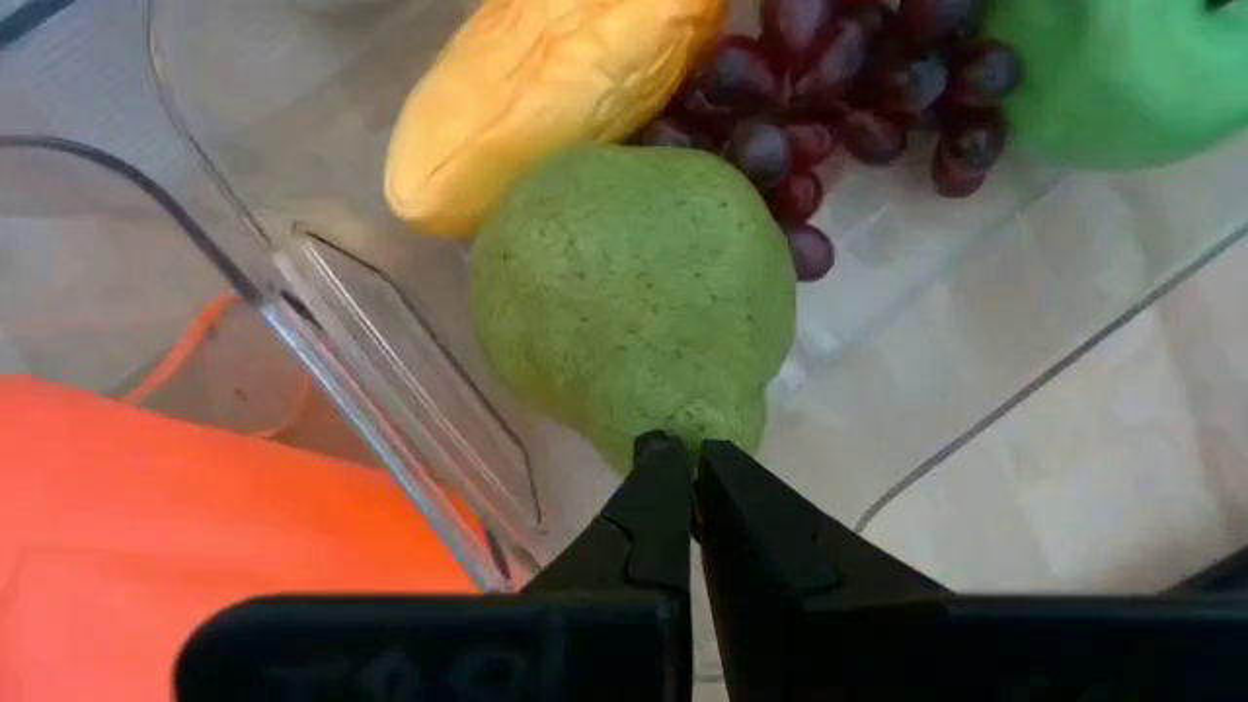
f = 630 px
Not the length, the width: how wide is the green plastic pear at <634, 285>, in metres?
About 0.066m
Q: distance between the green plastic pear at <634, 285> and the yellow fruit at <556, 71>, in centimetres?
About 6.5cm
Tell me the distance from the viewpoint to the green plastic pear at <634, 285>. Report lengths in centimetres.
About 11.5cm
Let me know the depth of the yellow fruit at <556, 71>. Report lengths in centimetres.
About 14.7cm
